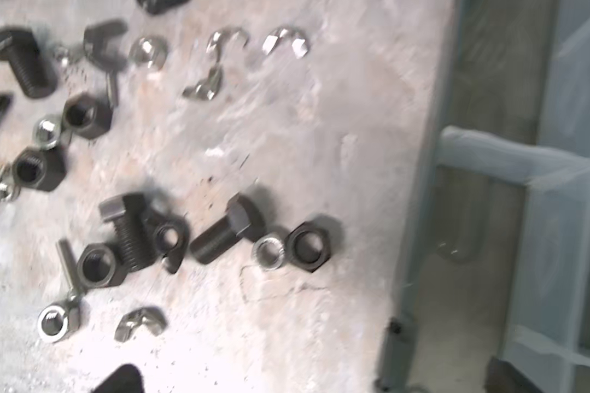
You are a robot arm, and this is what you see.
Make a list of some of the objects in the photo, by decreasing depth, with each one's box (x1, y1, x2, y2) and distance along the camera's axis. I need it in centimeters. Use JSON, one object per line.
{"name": "black hex nut", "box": [62, 92, 112, 140], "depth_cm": 23.7}
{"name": "black hex nut", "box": [11, 147, 66, 192], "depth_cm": 23.3}
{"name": "silver screw", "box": [56, 238, 85, 300], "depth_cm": 21.7}
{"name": "black hex nut", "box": [77, 243, 127, 288], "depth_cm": 21.7}
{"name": "black hex nut", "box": [285, 221, 331, 273], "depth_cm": 21.2}
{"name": "black hex bolt", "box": [189, 193, 265, 265], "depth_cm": 21.0}
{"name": "black hex bolt", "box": [99, 193, 157, 272], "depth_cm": 20.9}

